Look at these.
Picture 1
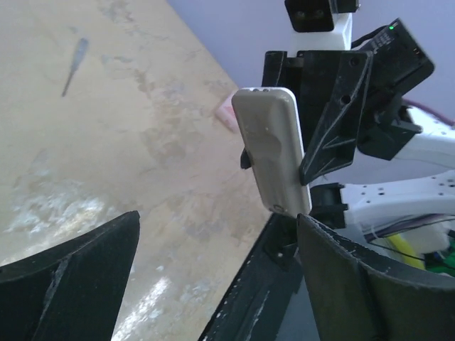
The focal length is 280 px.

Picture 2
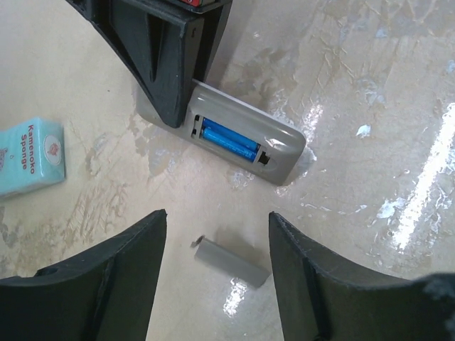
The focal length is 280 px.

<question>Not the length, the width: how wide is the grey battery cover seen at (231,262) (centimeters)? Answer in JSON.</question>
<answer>{"answer_cm": 1.9}</answer>
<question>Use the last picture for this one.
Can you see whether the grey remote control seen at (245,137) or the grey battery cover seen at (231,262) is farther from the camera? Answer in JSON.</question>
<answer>{"answer": "grey battery cover"}</answer>
